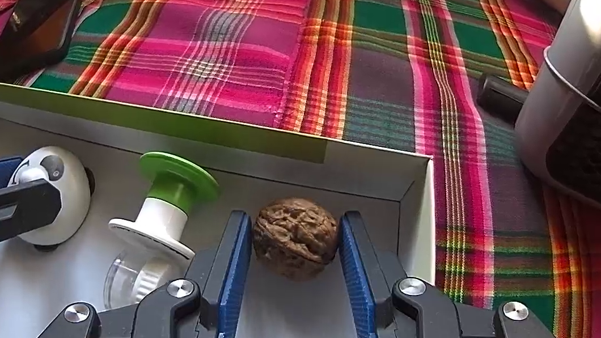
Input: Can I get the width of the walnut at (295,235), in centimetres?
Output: ~2.8 cm
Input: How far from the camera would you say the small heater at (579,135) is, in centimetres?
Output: ~11.1 cm
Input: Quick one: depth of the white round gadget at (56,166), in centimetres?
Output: ~12.4 cm
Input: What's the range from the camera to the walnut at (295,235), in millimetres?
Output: ~108 mm
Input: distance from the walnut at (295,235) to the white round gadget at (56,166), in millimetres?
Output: ~105 mm
